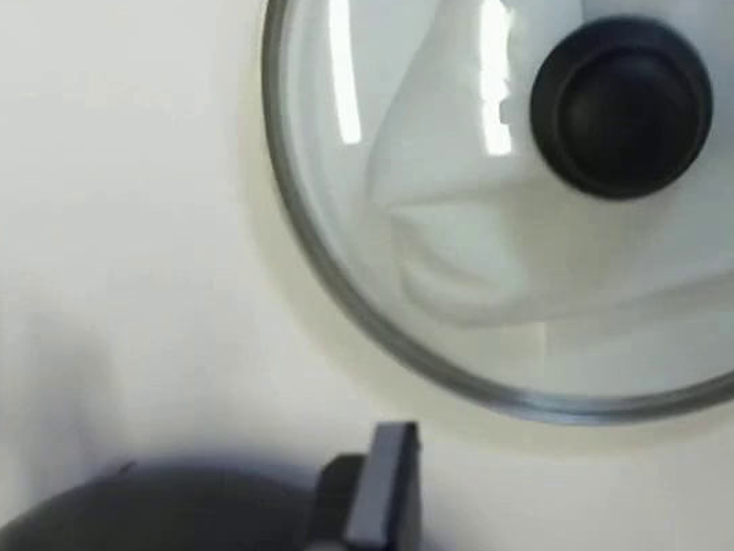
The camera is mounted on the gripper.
> Measure the width of the dark round knob at 625,86 from the image. (in mm) Digits only.
61
> Find the distance between the dark round knob at 625,86 and the camera. (in mm) Digits only.
334
